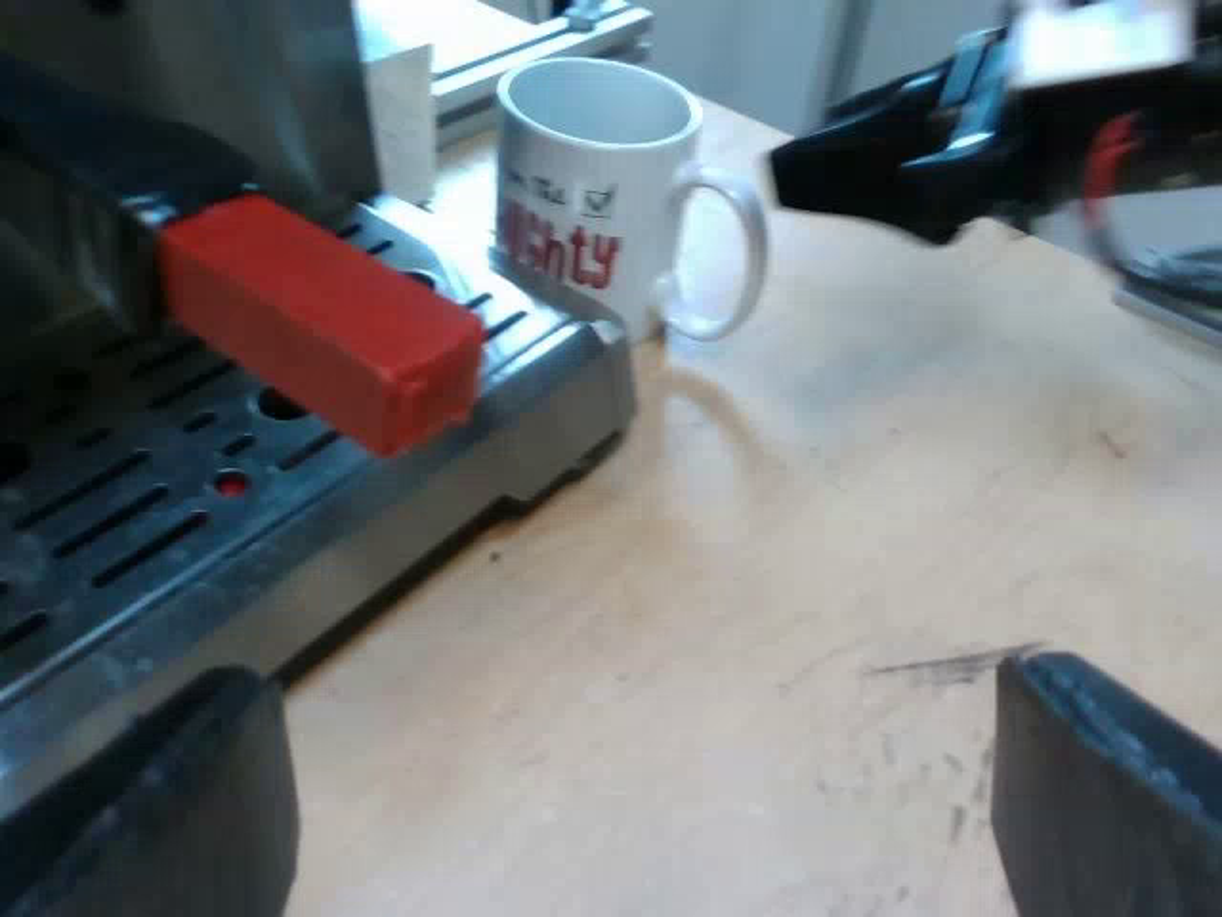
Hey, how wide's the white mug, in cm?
I'd put it at 10.4 cm.
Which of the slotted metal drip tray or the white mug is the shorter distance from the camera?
The slotted metal drip tray is the nearer one.
